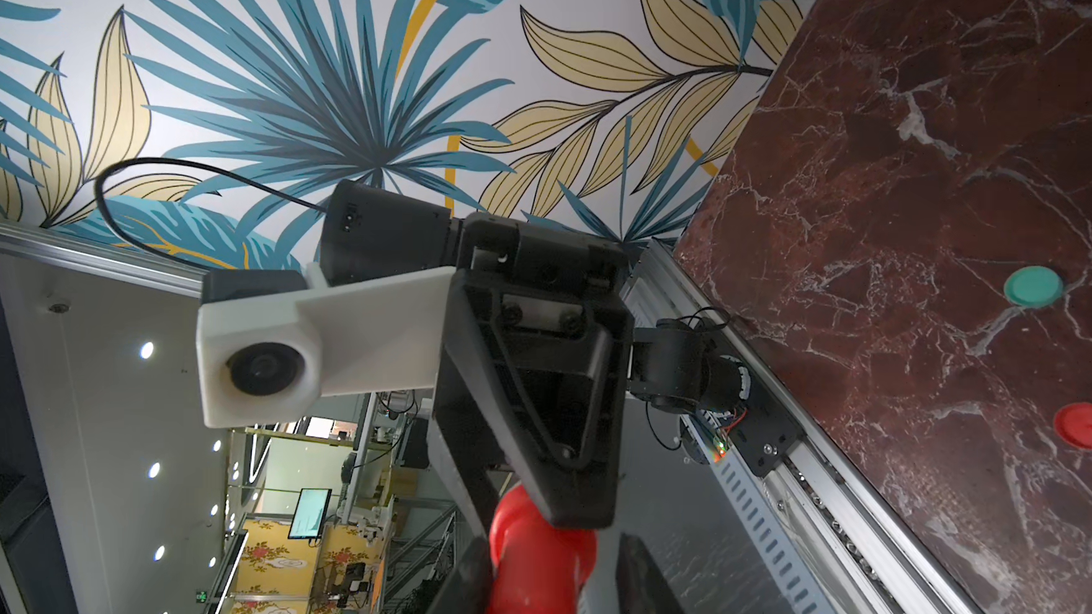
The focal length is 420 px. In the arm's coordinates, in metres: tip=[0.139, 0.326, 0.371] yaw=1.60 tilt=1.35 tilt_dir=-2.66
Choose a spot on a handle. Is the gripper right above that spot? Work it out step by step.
Handle: pixel (532, 596)
Spot straight below the gripper: (577, 558)
Gap right in the image ≈ 0.013 m, ignoring height (the point only appears left of the landing spot because of the viewpoint)
Gap up in the image ≈ -0.008 m
Image right, in the arm's axes = (cos(yaw), sin(yaw)) = (cos(1.60), sin(1.60)) = (-0.029, 1.000)
Image up, in the arm's axes = (-sin(yaw), cos(yaw)) = (-1.000, -0.029)
Move = gap right × image right + gap up × image up = 0.013 × (-0.029, 1.000) + (-0.008) × (-1.000, -0.029) = (0.008, 0.013) m
New position = tip + move = (0.139, 0.326) + (0.008, 0.013) = (0.147, 0.339) m
Distance to move = √(0.008² + 0.013²) = 0.015 m
Lined up (within 0.02 m)? 0.015 < 0.02, so yes
